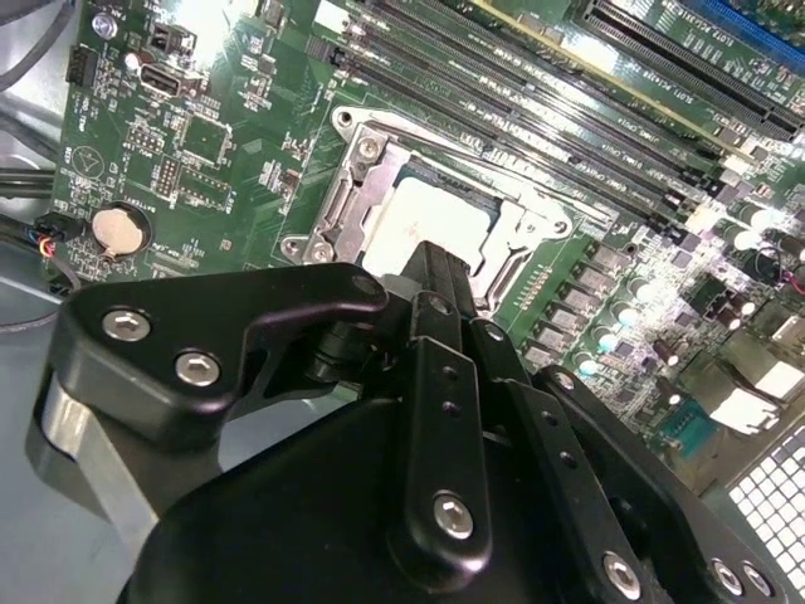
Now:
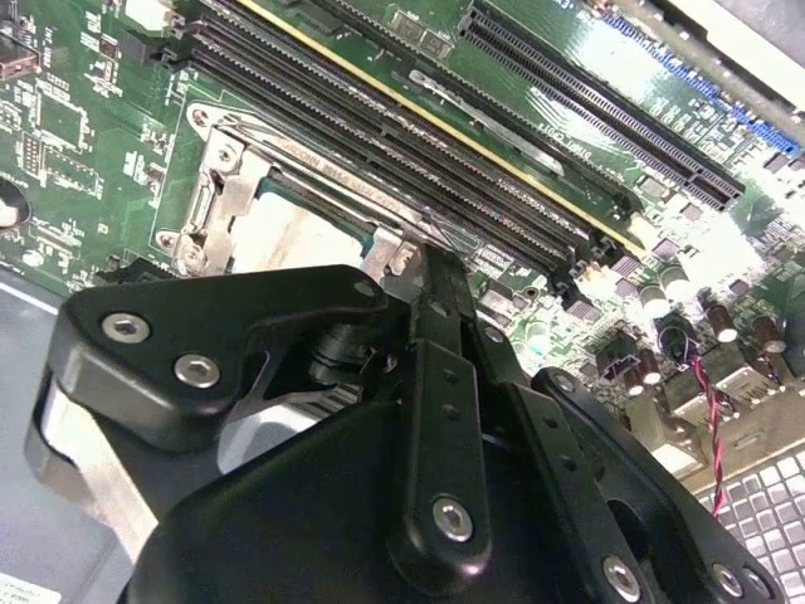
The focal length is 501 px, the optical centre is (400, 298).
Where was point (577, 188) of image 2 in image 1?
[674, 139]
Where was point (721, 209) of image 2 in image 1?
[791, 139]
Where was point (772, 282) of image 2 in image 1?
out of view
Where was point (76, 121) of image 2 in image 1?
[220, 137]
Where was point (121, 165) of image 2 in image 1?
[257, 175]
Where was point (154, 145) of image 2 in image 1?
[293, 151]
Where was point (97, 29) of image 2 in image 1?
[258, 50]
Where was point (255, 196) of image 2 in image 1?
[393, 185]
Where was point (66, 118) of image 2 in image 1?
[210, 136]
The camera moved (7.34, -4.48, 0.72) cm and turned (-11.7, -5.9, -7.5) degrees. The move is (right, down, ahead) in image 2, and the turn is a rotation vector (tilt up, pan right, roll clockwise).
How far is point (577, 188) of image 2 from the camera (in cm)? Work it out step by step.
Match in image 1: (674, 139)
Lens distortion: small
Without the rotation = (674, 139) rotated by (11.7, 5.9, 7.5) degrees = (804, 49)
Disparity in x = 804 − 577 = 227 px
Pixels from centre = 804 − 400 = 404 px
Depth = (focal length × move right − pixels from centre × move ahead) ÷ disparity = (501 × 7.34 − 404 × 0.72) ÷ 227 = (3677.34 − 290.88) ÷ 227 = 3386.46 ÷ 227 = 14.9 cm
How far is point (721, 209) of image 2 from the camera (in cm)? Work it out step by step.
Match in image 1: (791, 139)
Lens distortion: small
Without the rotation = (791, 139) rotated by (11.7, 5.9, 7.5) degrees = (951, 63)
Disparity in x = 951 − 721 = 230 px
Pixels from centre = 951 − 400 = 551 px
Depth = (focal length × move right − pixels from centre × move ahead) ÷ disparity = (501 × 7.34 − 551 × 0.72) ÷ 230 = (3677.34 − 396.72) ÷ 230 = 3280.62 ÷ 230 = 14.3 cm
